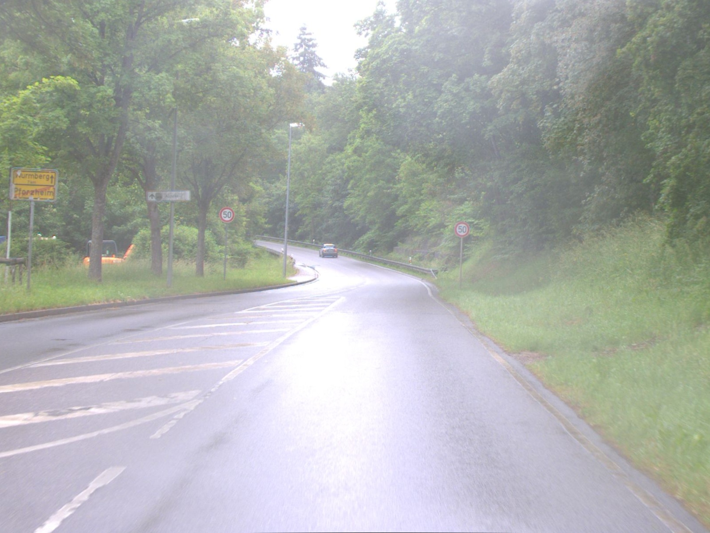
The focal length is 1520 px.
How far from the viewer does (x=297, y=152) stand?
64688 millimetres

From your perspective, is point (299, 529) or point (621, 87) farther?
point (621, 87)

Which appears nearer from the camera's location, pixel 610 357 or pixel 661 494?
pixel 661 494

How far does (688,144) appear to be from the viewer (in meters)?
31.0

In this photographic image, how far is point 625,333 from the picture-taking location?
22.8 meters

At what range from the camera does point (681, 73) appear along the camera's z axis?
94.8ft

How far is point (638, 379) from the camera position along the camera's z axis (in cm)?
1654

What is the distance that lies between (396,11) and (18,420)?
4931cm

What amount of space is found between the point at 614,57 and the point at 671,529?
1094 inches

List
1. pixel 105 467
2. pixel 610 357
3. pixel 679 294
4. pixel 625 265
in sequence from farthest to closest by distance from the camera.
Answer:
pixel 625 265 → pixel 679 294 → pixel 610 357 → pixel 105 467

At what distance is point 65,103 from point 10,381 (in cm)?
2939

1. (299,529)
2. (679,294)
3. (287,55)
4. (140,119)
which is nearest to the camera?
(299,529)

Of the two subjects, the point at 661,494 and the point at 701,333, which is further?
the point at 701,333

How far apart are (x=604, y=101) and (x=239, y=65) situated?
20.4 meters

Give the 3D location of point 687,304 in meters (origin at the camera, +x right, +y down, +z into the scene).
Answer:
(5.58, 0.63, 25.43)

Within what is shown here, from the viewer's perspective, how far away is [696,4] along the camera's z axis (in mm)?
25186

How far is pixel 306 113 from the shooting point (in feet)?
212

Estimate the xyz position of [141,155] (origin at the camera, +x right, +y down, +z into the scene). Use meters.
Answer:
(-7.94, -4.12, 56.74)

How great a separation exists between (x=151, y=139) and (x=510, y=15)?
1398 centimetres

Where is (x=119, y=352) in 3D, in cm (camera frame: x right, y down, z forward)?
(-307, 111, 1984)

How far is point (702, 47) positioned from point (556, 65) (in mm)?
15341

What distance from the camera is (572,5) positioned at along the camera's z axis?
137 feet

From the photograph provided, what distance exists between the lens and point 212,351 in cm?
2022
